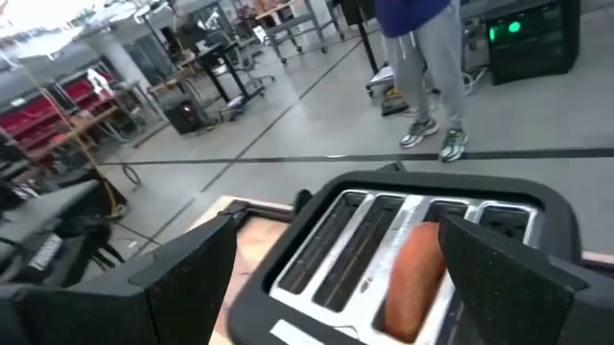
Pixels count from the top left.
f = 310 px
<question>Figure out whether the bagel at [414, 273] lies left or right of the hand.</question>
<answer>right</answer>
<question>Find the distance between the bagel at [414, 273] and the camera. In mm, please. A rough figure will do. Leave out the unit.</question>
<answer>224</answer>
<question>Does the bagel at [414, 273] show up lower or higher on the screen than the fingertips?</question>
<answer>lower</answer>
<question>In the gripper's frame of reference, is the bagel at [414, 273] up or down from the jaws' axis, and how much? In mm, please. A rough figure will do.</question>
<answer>down: 90</answer>
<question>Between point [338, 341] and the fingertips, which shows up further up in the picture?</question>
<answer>the fingertips</answer>
